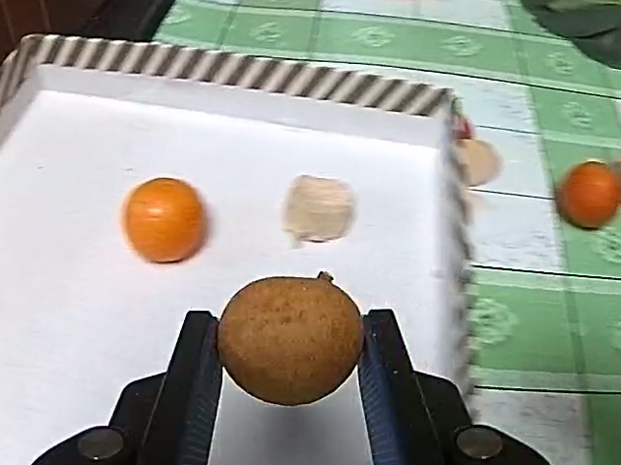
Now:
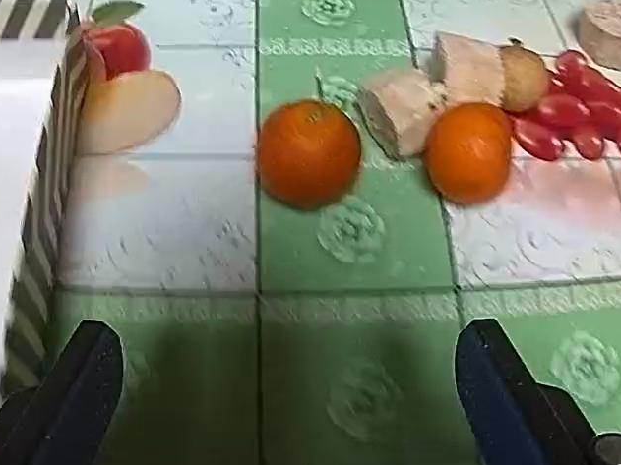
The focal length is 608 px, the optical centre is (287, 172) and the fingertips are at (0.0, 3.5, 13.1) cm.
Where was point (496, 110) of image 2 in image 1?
out of view
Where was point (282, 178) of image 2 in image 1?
[582, 206]
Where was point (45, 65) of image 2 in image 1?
[422, 134]
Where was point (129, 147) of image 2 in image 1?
[475, 185]
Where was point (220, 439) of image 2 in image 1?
[555, 356]
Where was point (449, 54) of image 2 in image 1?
out of view
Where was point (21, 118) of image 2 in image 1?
[405, 167]
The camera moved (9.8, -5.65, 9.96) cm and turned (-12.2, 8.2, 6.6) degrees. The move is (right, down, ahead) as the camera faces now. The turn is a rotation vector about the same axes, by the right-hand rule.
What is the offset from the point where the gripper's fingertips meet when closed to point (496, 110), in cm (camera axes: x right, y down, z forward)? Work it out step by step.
In image 1: out of view, so can't triangulate
Depth: about 17.3 cm
Right of the camera: about 6.2 cm
Down from the camera: about -1.8 cm
From the fingertips = (right, down, depth) - fingertips = (6.2, -1.8, 17.3) - (0.0, 3.5, 13.1) = (6.2, -5.3, 4.2) cm
Would closing now pinch that exact spot? no
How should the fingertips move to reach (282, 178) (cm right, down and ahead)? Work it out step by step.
In image 1: (582, 206)
Lens distortion: too large to triangulate
Depth: about 17.1 cm
Right of the camera = (x - centre x) * depth / focal length = (282 - 287) * 17.1 / 608 = -0.1 cm
Down from the camera = (y - centre y) * depth / focal length = (178 - 172) * 17.1 / 608 = 0.2 cm
From the fingertips = (right, down, depth) - fingertips = (-0.1, 0.2, 17.1) - (0.0, 3.5, 13.1) = (-0.1, -3.3, 4.0) cm
Would closing now pinch that exact spot? no
